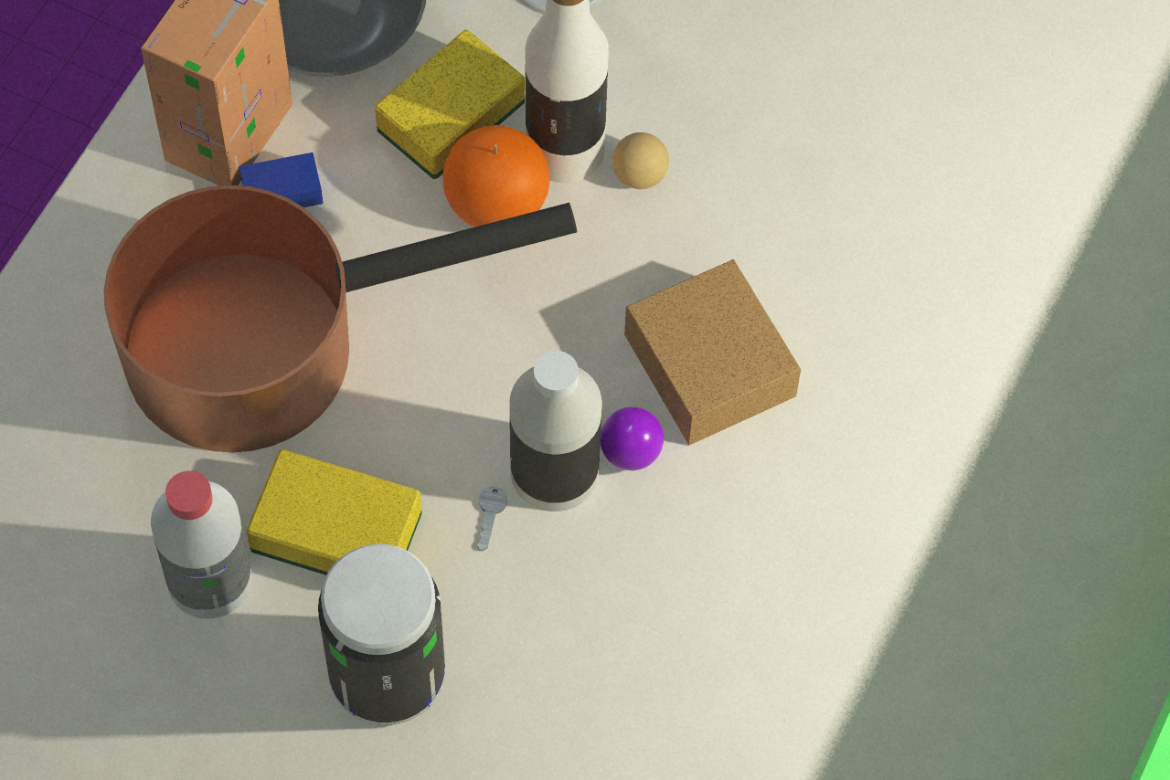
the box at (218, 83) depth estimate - 212 cm
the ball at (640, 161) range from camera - 222 cm
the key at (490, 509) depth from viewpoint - 213 cm
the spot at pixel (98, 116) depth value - 302 cm
